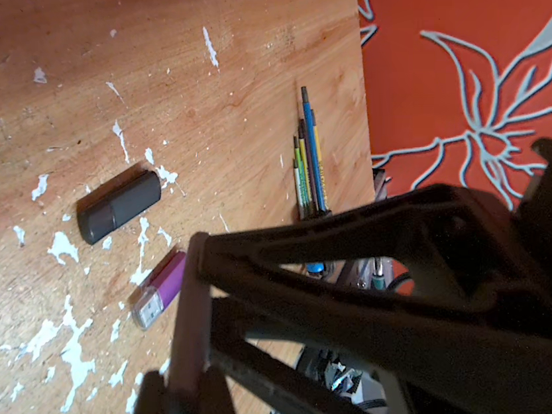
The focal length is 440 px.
Find the distance between the spot at 187,334 and the camera.
Options: 4.2 in | 8.7 in | 18.0 in
4.2 in
Find the distance between the spot at 223,50 and the camera.
Options: 11.8 in | 6.5 in | 21.5 in | 39.0 in
11.8 in
Find the distance between the spot at 207,161 and the camera.
Options: 11.6 in | 7.0 in
11.6 in
Find the distance between the spot at 524,164 and the camera.
Options: 44.2 in | 28.0 in
28.0 in
Find the distance between the spot at 89,261 and the camera.
Options: 8.1 in | 15.9 in
8.1 in
Find the distance between the spot at 173,69 and the camera.
Options: 4.6 in | 9.9 in | 2.1 in | 1.0 in
9.9 in
Give me the depth of the spot at 192,44.
Options: 10.5 in | 20.4 in
10.5 in
Distance between the spot at 223,50 and the spot at 192,44 please
Options: 1.0 in | 0.7 in | 1.5 in
1.5 in
